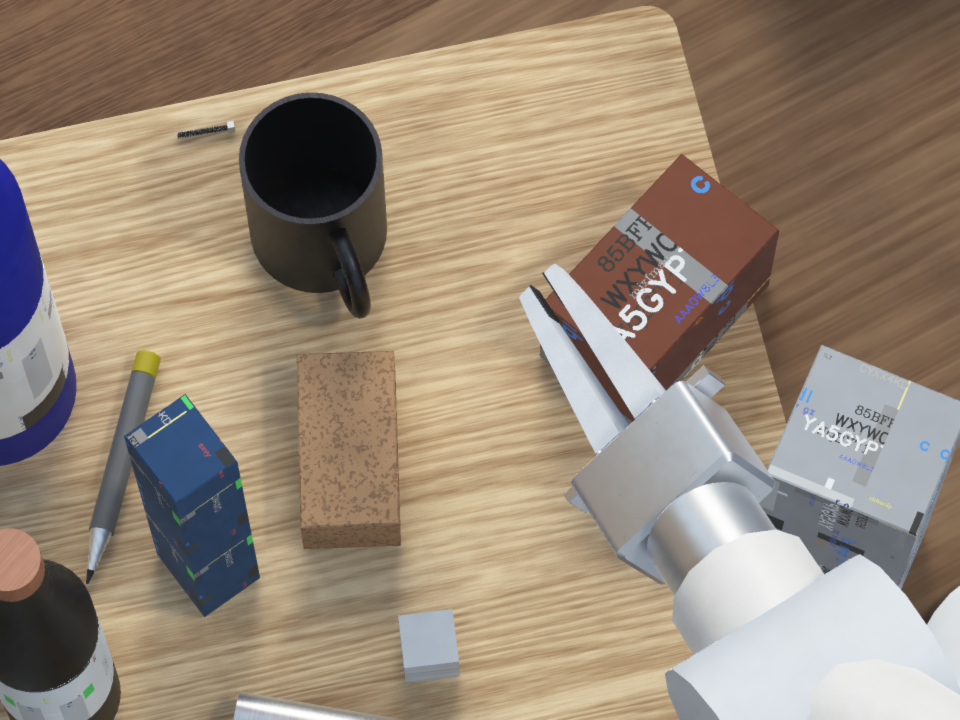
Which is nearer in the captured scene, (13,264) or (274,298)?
(13,264)

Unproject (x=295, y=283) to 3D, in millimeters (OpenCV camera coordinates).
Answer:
(-99, -41, 1949)

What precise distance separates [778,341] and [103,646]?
408 millimetres

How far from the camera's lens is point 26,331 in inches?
70.43

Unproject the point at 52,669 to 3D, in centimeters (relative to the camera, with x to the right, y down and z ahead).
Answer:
(-20.4, 14.8, 173.7)

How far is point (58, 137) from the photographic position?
78.33 inches

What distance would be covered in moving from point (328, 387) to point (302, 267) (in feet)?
0.23

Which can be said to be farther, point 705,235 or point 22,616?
point 705,235

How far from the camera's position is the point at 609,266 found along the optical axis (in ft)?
6.16

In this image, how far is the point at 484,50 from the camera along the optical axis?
2.01 meters

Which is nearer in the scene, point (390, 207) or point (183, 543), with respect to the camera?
point (183, 543)

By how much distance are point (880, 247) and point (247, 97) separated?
1.168 ft

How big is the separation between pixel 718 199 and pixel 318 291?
0.740 ft

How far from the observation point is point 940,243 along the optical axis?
1.97 m

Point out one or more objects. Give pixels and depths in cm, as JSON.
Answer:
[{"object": "box", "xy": [861, 464], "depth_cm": 171.2}, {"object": "block", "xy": [429, 646], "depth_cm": 185.8}]

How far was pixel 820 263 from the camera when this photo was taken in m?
1.96

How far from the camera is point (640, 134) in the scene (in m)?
1.99

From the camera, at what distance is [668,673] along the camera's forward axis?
1.52 metres
